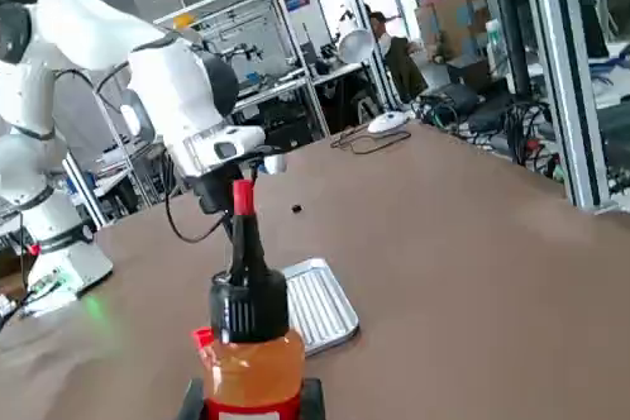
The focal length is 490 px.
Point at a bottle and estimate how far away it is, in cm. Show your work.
Position in the image: (252, 354)
Edge pixels: (201, 354), (304, 354)
Apparent span = 304 − 201 = 103 px
True span ≈ 2.8 cm
Distance from the camera = focal length × true span / apparent span = 490 × 2.8 / 103 = 13.3 cm
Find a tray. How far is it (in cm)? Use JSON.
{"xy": [325, 320], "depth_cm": 66.4}
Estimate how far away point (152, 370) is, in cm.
72.5
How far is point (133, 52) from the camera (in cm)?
72.6
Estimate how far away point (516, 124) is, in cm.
97.7
